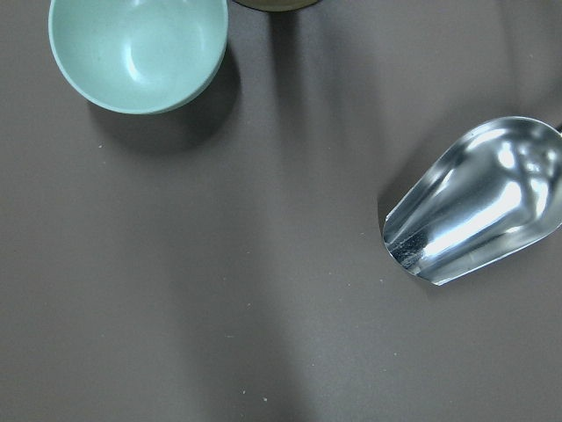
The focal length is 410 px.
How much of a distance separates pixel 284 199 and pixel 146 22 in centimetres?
18.6

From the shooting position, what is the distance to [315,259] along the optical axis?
34.3cm

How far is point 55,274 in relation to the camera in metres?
0.354

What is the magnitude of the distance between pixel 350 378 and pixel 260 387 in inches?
3.04

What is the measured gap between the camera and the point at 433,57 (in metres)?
0.337

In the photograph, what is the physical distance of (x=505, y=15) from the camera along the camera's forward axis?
0.334 meters

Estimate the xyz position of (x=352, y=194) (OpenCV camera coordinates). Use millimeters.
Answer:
(59, -13, 341)

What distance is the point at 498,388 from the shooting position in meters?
0.337

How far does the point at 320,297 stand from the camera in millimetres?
343

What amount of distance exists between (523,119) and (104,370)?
396 millimetres

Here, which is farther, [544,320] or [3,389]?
[3,389]

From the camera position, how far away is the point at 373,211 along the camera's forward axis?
340 millimetres

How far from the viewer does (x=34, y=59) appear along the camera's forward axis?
0.353 meters

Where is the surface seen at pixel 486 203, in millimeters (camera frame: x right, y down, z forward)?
(156, -5, 310)

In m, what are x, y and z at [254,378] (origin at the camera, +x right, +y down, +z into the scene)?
(-0.024, 0.144, 0.347)

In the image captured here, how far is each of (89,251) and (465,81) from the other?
35.0cm

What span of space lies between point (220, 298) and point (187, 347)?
2.03 inches

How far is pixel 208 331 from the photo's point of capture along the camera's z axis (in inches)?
13.70

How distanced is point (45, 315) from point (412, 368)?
31.9cm
